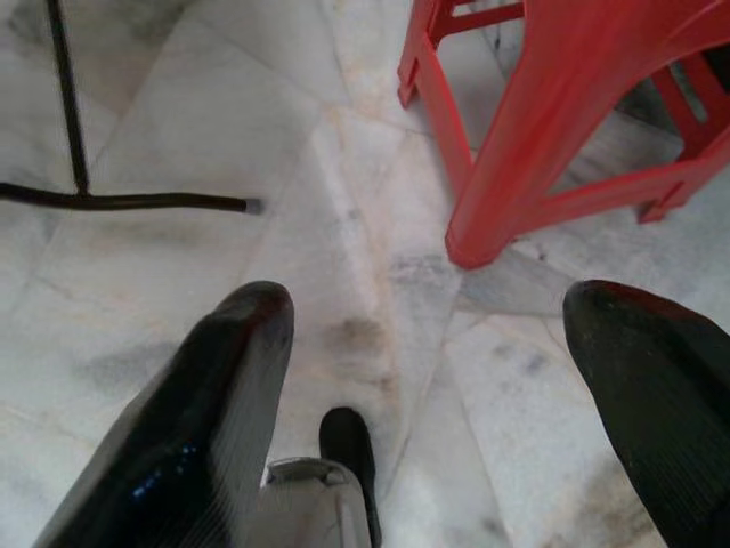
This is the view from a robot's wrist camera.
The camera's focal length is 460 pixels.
<question>Please tell me the depth of point column 246, row 93 as seen from the camera.
a: 2.881 metres
b: 0.812 metres
c: 5.427 metres
d: 1.529 metres</question>
<answer>b</answer>
<question>Distance, point column 8, row 345 to point column 623, row 216?
a: 0.980 metres
b: 0.667 metres</question>
<answer>a</answer>
<question>camera to point column 368, row 27 distance pls
a: 0.821 metres
b: 1.508 metres</question>
<answer>a</answer>
<question>What depth does the camera see point column 152, row 296 at?
a: 0.719 metres
b: 0.460 metres</question>
<answer>a</answer>
<question>Could you estimate how far point column 355, row 307 is from the camera?
a: 1.089 metres
b: 0.697 metres</question>
<answer>b</answer>
<question>Range to point column 8, row 345?
a: 0.714 metres
b: 0.383 metres</question>
<answer>a</answer>
